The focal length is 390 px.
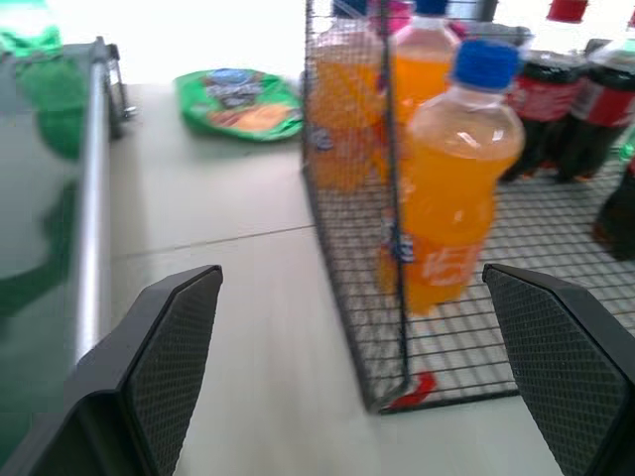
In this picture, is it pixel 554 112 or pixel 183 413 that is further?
pixel 554 112

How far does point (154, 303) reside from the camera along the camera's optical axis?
76 mm

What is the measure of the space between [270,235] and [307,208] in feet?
0.148

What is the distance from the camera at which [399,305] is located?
0.150m

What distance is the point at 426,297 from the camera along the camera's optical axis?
248 mm

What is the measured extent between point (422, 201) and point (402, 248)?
0.234 ft

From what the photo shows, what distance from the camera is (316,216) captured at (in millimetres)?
333

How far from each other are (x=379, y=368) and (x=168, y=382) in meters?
0.182

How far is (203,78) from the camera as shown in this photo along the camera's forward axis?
487 mm

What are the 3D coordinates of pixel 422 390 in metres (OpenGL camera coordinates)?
(0.059, -0.086, -0.221)

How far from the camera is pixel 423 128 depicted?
194 millimetres

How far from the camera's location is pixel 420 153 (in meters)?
0.199

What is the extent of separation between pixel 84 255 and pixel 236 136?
0.882ft

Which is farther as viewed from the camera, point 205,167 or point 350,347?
point 205,167

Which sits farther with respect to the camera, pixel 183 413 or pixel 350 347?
pixel 350 347

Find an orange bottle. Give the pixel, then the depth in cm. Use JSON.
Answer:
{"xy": [446, 178], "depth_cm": 19.9}

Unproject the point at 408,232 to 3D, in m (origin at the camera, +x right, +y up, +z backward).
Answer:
(0.052, 0.004, -0.223)

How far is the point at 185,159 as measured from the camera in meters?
0.397
